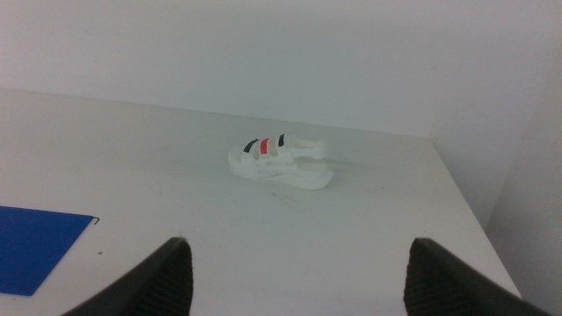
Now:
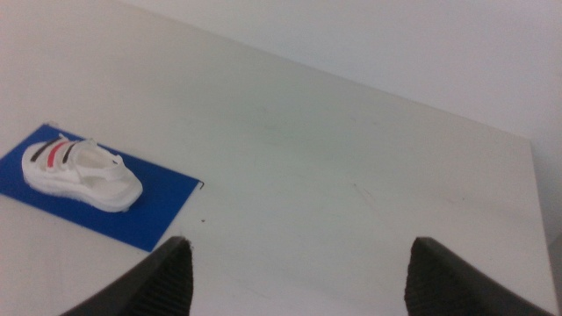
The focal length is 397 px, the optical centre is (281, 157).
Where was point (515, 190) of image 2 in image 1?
[427, 174]
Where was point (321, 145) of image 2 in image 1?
[232, 166]
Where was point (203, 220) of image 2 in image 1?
[100, 253]
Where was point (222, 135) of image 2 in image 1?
[119, 173]
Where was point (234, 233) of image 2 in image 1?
[140, 258]
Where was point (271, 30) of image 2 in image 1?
[164, 78]
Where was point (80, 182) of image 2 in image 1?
out of view
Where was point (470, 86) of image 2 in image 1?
[362, 97]
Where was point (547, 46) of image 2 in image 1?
[415, 45]
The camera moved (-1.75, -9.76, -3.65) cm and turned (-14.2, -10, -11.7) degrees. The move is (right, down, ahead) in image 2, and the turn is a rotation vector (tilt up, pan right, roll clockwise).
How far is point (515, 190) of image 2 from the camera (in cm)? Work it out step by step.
In image 1: (427, 174)
Lens distortion: small
Without the rotation = (427, 174) rotated by (14.2, 10, 11.7) degrees = (517, 112)
Parallax in y = 112 - 190 = -78 px
Pixels from centre = 112 - 157 = -45 px
Depth = (focal length × move down - pixels from centre × move ahead) / parallax = (397 × (-9.76) - (-45) × (-3.65)) / (-78) = (-3874.72 - 164.25) / (-78) = -4038.97 / (-78) = 51.8 cm
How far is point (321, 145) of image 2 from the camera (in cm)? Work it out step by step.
In image 1: (232, 166)
Lens distortion: small
Without the rotation = (232, 166) rotated by (14.2, 10, 11.7) degrees = (310, 63)
Parallax in y = 63 - 145 = -82 px
Pixels from centre = 63 - 157 = -94 px
Depth = (focal length × move down - pixels from centre × move ahead) / parallax = (397 × (-9.76) - (-94) × (-3.65)) / (-82) = (-3874.72 - 343.1) / (-82) = -4217.82 / (-82) = 51.4 cm
